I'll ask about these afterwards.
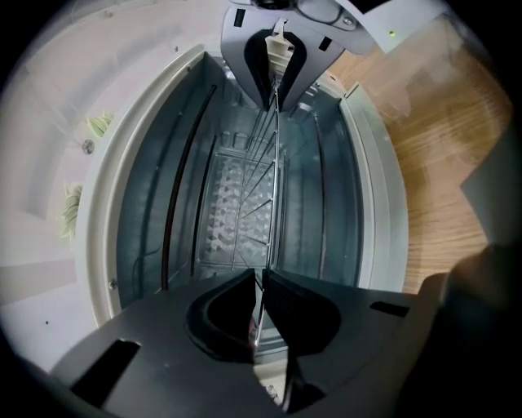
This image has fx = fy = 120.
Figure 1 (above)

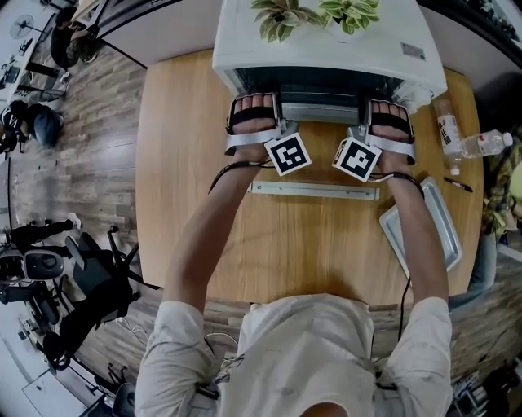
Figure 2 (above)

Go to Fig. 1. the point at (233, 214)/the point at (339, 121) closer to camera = The point at (339, 121)
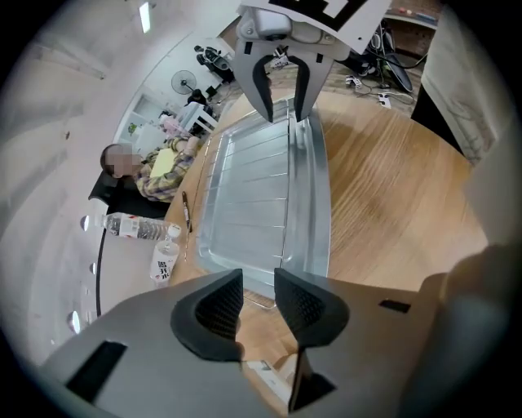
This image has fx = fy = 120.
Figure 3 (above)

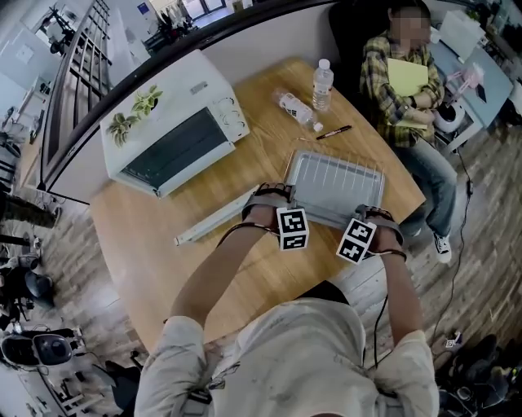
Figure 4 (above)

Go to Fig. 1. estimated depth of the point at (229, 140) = 28.1 cm
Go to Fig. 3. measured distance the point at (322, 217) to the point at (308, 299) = 8.8 cm
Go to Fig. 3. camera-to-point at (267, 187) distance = 17.8 cm
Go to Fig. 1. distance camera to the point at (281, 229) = 31.6 cm
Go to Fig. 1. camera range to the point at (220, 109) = 18.2 cm
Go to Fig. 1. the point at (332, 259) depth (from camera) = 15.5 cm
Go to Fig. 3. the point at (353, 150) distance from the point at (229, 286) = 18.9 cm
